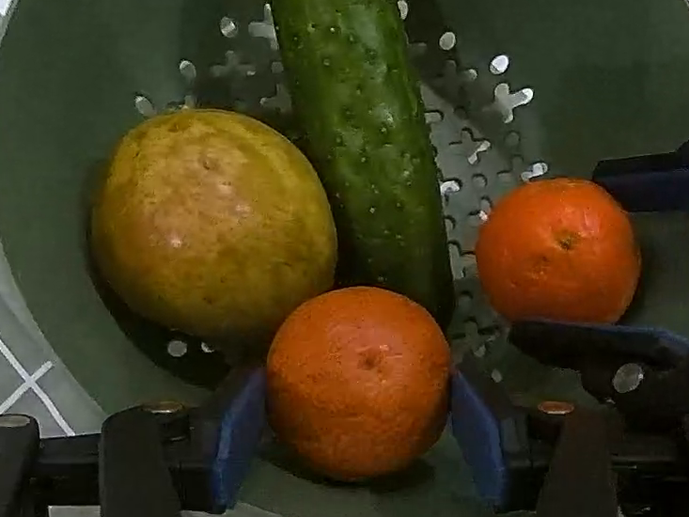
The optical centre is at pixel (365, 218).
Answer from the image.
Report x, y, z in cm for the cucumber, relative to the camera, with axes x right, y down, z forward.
(-0.2, -3.4, 19.0)
